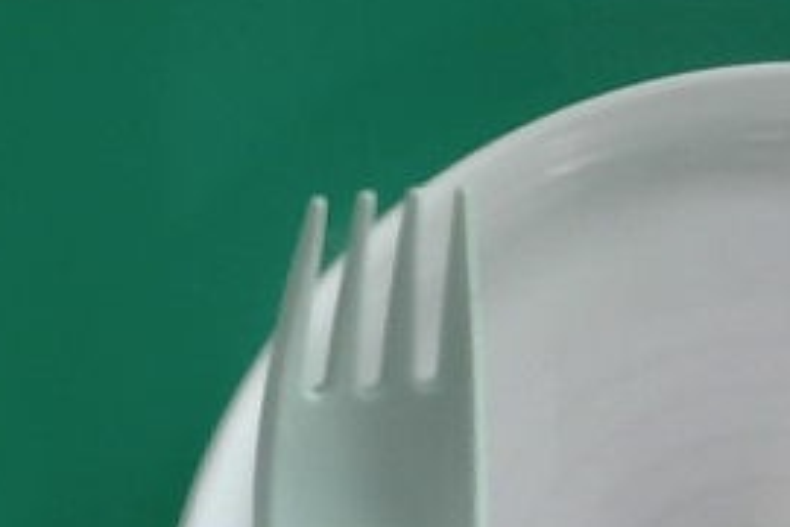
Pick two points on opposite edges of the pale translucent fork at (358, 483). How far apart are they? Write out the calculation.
Real span ≈ 2.4 cm
Endpoints: (256, 483), (478, 483)
Span in the image = 478 − 256 = 222 px
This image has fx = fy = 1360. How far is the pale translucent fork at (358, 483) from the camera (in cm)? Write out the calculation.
Depth = focal length × real span / span in the image = 1360 × 2.4 / 222 = 14.7 cm
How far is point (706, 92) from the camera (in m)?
0.191
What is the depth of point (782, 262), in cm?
20.4
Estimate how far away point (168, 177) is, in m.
0.207
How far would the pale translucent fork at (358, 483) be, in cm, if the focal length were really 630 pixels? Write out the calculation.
Depth = focal length × real span / span in the image = 630 × 2.4 / 222 = 6.8 cm
